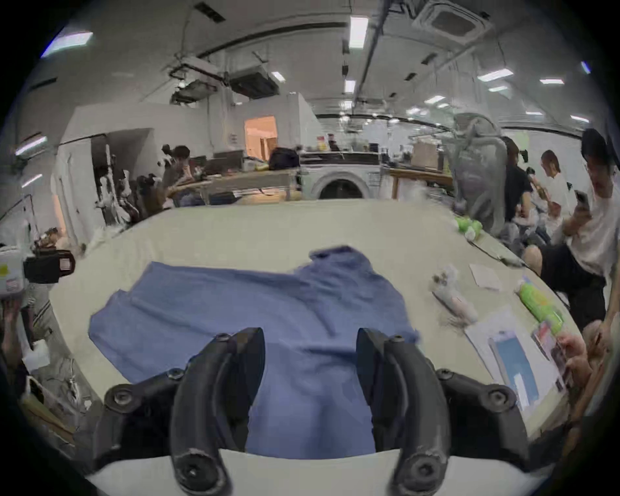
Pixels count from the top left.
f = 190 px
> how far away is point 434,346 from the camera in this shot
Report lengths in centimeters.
I'd estimate 21.4 cm.
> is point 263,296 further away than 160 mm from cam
yes
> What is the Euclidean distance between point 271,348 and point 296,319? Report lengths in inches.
Approximately 2.5 in.
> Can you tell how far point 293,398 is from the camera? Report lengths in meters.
Depth: 0.170 m.
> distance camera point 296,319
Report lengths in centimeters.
Roughly 28.4 cm.
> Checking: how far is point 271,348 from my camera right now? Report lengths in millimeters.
The camera is 235 mm from point 271,348.
